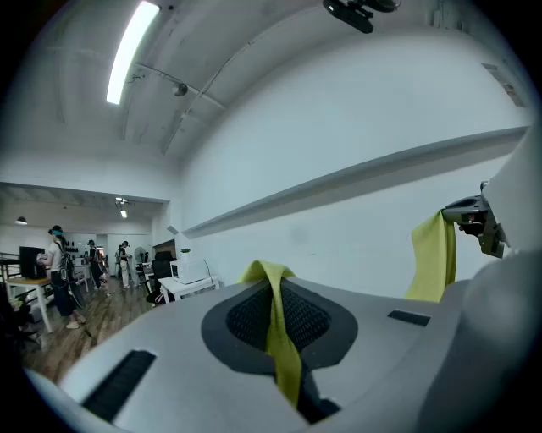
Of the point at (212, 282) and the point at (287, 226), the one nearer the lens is the point at (287, 226).
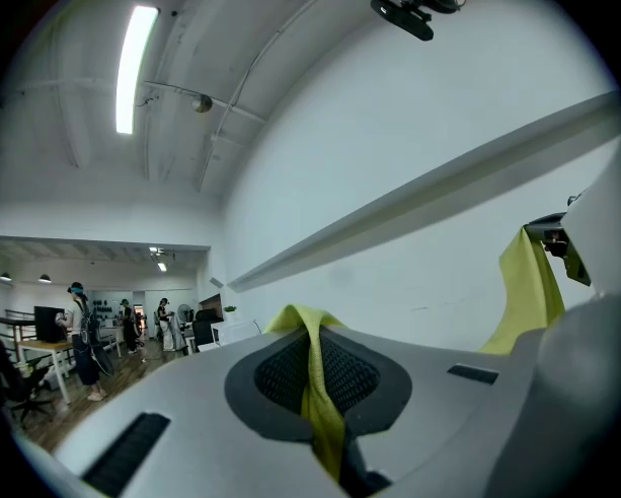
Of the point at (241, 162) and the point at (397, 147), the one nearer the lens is the point at (397, 147).
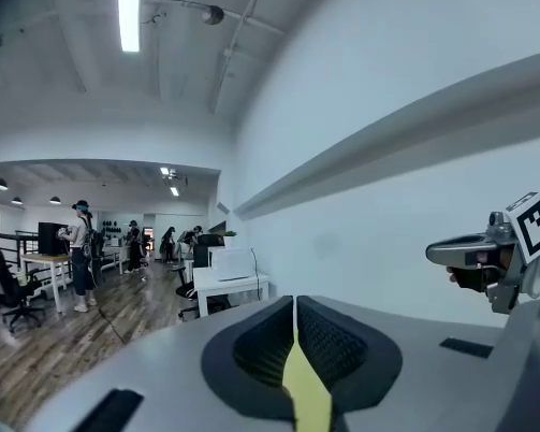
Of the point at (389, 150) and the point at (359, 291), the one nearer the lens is the point at (389, 150).
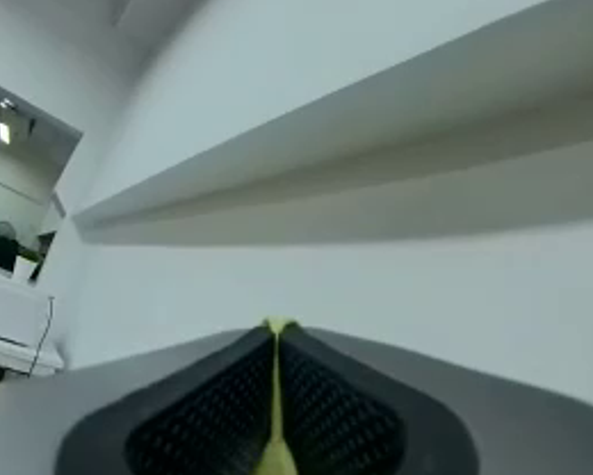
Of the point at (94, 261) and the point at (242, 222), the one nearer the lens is the point at (242, 222).
